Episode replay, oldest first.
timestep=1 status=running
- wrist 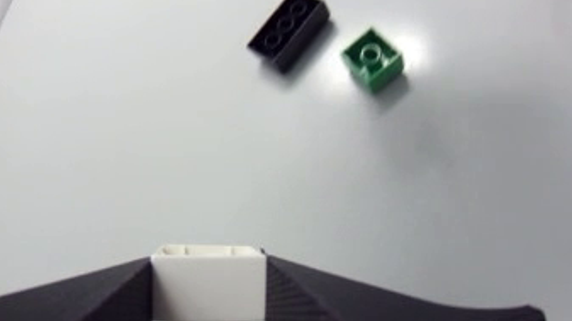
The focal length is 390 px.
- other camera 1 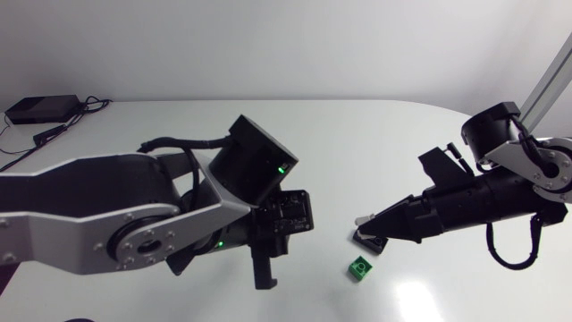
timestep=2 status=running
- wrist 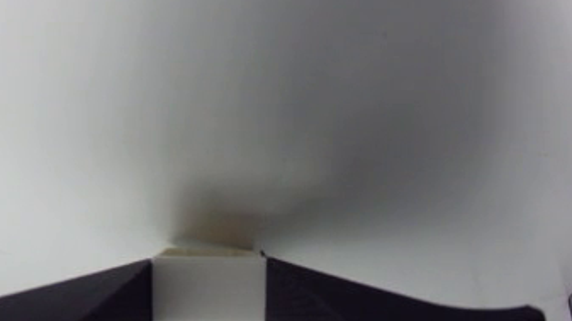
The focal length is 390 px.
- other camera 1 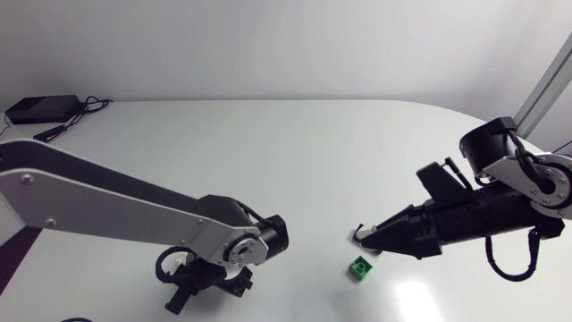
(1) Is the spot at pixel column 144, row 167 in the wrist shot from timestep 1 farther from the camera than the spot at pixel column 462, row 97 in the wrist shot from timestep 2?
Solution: Yes
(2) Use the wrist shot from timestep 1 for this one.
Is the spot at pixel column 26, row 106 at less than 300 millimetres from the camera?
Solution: No
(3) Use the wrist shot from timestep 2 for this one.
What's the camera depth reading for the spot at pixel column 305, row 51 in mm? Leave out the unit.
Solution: 72
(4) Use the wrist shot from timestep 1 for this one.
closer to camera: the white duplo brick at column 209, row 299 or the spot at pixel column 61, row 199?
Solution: white duplo brick at column 209, row 299
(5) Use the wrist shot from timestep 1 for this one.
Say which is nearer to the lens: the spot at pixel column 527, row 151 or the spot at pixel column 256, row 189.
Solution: spot at pixel column 527, row 151
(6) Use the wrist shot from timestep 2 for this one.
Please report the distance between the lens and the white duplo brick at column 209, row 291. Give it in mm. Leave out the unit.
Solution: 106
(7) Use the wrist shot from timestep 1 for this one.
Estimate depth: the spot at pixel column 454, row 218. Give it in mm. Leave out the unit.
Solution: 217
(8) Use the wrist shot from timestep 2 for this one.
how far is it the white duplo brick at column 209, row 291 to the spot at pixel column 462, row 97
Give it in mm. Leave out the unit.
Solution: 85
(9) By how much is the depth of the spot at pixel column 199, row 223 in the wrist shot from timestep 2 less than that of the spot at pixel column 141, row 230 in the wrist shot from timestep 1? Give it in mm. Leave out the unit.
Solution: 183
